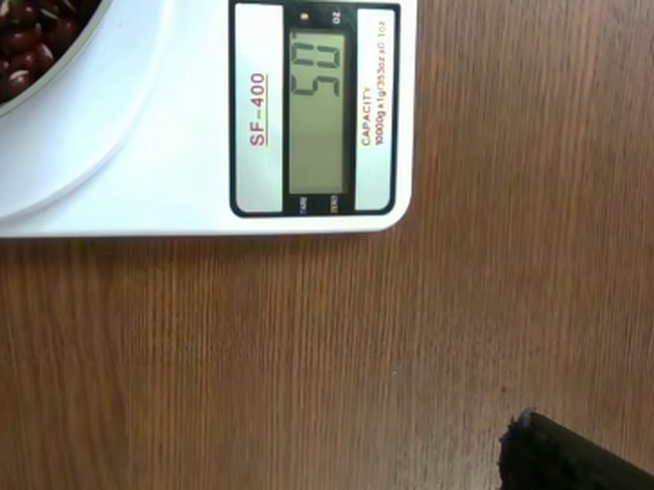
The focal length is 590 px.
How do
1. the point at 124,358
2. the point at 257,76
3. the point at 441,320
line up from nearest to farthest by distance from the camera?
the point at 257,76, the point at 124,358, the point at 441,320

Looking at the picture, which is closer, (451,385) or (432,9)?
(432,9)

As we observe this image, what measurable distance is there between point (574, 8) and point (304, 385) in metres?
0.169

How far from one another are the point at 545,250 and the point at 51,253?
0.600 ft

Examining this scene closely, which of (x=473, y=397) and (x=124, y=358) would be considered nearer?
(x=124, y=358)

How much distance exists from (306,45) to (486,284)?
11.1 centimetres

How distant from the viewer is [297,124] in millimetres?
188

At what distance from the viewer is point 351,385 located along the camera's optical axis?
22.6 cm

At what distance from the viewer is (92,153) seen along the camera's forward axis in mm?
160

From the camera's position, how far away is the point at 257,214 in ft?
0.617

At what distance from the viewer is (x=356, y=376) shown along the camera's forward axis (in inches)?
8.88

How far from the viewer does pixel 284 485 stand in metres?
0.226

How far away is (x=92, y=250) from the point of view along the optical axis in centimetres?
20.0

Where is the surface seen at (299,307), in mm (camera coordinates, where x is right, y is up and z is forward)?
(-11, -23, 217)

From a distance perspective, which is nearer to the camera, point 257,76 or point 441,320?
point 257,76

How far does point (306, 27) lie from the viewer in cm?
18.5

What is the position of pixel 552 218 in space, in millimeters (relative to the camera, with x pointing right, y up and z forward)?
(83, 10, 232)

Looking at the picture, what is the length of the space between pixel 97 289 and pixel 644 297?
8.20 inches

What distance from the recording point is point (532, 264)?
23.3 centimetres

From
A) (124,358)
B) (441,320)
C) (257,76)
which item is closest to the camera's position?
(257,76)

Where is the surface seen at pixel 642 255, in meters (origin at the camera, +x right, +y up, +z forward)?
(0.119, -0.004, 0.242)

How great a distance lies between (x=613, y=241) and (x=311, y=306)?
0.387 feet
